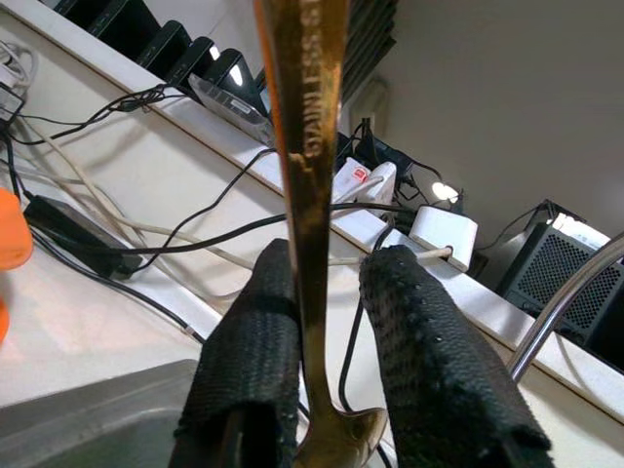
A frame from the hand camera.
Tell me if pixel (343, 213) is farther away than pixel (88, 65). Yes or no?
No
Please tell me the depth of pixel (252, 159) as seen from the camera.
49.2 centimetres from the camera.
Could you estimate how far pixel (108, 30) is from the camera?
It's roughly 63.2 centimetres from the lens.
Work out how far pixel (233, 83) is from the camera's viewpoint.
I'd estimate 60.1 centimetres.
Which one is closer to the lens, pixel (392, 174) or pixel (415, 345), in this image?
Pixel (415, 345) sits closer.
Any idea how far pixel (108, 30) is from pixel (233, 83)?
23.3 centimetres
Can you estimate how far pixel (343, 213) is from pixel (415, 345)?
About 40.1 centimetres.
